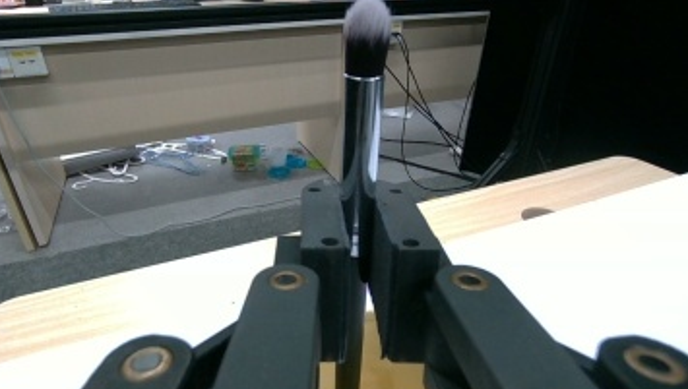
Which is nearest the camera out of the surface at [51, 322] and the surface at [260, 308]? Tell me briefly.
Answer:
Should be the surface at [260, 308].
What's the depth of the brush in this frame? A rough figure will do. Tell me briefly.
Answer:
Maybe 0.09 m.
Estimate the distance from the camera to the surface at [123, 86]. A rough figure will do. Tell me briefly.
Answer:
About 1.31 m from the camera.
